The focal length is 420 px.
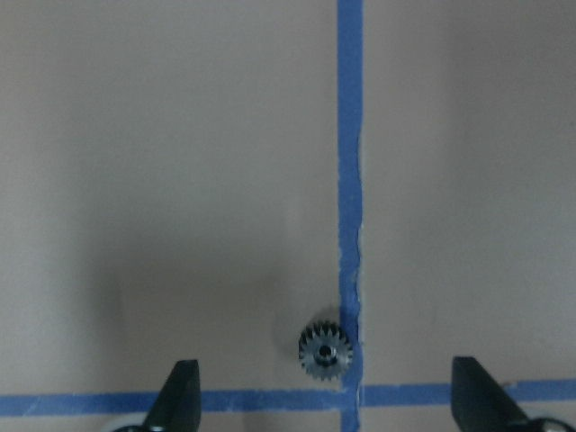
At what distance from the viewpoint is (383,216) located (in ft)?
0.557

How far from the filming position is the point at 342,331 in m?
0.174

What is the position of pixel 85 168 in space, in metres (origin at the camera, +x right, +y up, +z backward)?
(-0.083, 0.020, -0.168)

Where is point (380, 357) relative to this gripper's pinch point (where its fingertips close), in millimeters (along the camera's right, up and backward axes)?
(26, -2, -18)

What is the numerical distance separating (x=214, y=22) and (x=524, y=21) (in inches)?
4.69

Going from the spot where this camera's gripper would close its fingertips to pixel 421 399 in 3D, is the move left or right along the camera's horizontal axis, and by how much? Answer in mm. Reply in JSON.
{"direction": "right", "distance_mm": 44}

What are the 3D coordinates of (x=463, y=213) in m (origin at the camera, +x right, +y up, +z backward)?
(0.070, 0.002, -0.170)

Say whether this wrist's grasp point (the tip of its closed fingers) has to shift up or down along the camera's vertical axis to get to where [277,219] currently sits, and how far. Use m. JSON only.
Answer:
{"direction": "up", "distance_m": 0.057}

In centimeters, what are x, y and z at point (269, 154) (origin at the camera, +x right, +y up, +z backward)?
(-0.8, 2.5, -16.7)

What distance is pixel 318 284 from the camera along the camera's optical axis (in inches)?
6.85

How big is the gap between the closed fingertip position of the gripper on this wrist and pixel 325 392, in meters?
0.027

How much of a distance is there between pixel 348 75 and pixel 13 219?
0.148 metres

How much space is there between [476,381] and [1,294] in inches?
7.32

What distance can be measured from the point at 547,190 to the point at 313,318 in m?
0.108

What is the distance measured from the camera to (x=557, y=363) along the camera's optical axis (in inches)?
6.99

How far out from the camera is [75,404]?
0.182 metres

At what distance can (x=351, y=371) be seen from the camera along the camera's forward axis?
179mm

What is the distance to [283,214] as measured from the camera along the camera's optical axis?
0.170m

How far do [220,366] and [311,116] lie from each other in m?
0.112

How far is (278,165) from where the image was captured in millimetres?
168

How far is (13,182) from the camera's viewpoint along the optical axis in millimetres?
169
